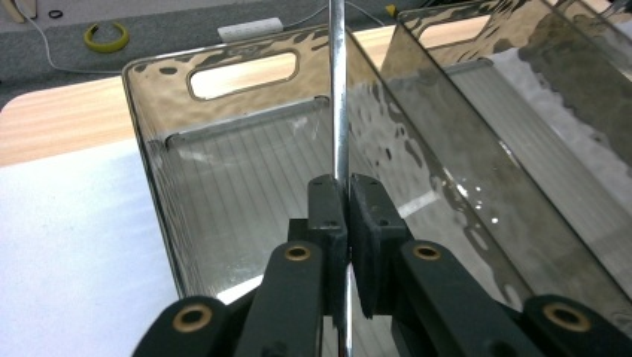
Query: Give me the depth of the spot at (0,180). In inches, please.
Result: 8.9 in
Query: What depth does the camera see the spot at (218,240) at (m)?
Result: 0.225 m
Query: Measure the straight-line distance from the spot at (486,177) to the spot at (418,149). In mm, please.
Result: 58 mm
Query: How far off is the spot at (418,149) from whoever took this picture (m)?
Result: 0.200 m
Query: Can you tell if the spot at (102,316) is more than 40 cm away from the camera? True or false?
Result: False
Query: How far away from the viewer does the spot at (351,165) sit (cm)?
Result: 26.7 cm
